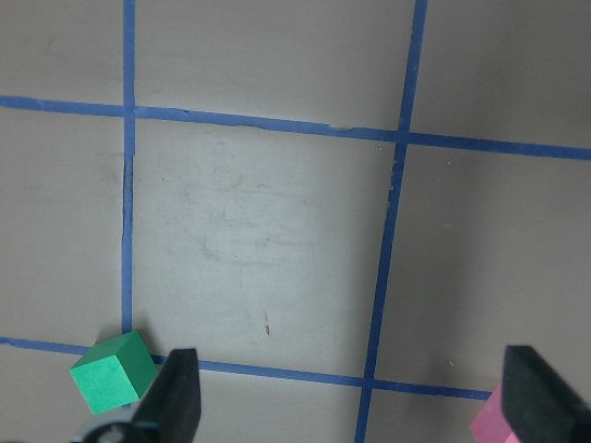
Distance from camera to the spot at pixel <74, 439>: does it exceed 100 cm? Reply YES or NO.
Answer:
NO
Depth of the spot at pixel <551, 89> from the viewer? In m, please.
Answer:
0.414 m
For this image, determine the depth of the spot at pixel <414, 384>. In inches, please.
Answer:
19.0 in
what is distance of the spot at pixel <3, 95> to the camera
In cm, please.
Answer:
45.5 cm
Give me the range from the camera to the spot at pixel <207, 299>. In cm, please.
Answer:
48.1 cm
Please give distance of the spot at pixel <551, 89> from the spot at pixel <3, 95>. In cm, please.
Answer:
47.0 cm
